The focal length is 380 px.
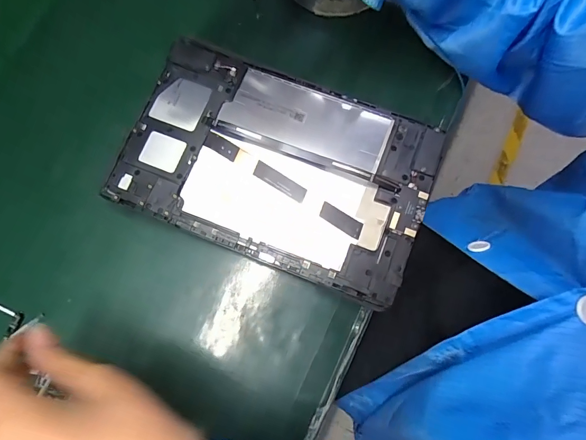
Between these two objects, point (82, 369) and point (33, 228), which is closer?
point (82, 369)

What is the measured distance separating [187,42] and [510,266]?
0.34 meters

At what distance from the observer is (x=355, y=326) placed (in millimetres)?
298

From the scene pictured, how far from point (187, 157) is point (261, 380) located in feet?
0.61

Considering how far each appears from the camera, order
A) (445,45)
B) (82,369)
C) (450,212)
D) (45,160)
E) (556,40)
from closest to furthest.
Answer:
(82,369), (556,40), (445,45), (45,160), (450,212)

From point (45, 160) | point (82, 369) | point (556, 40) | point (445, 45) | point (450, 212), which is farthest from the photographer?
point (450, 212)

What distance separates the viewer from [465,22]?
308 mm

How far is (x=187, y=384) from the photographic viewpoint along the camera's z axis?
290 mm

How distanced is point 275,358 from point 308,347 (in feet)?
0.09

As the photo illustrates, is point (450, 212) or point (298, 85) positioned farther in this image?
point (450, 212)

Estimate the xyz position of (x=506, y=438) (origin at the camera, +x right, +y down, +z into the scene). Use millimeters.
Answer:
(128, 131, 226)

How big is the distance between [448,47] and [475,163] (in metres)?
0.85

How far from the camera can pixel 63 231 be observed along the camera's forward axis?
0.32 m

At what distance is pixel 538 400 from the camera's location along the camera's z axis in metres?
0.23

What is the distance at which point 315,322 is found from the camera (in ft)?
0.97

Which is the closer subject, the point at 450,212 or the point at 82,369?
the point at 82,369

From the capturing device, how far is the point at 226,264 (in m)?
0.31

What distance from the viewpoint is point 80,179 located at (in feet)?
1.07

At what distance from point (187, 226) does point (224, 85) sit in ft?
0.40

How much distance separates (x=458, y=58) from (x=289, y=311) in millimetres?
248

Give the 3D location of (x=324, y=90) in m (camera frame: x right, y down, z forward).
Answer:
(0.026, -0.107, 0.311)

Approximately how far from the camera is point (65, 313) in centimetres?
29.7

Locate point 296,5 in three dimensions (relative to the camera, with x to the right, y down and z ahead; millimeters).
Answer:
(3, -202, 354)
